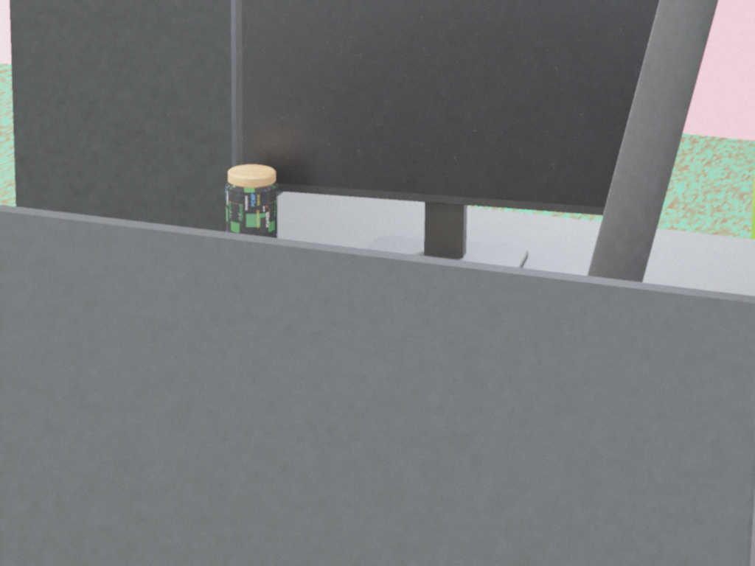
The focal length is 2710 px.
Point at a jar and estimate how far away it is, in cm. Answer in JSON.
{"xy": [252, 201], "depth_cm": 365.2}
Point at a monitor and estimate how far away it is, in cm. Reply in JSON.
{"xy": [441, 105], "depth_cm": 366.3}
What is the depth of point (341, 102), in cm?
369.2
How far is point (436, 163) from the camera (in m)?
3.69
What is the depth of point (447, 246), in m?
3.73
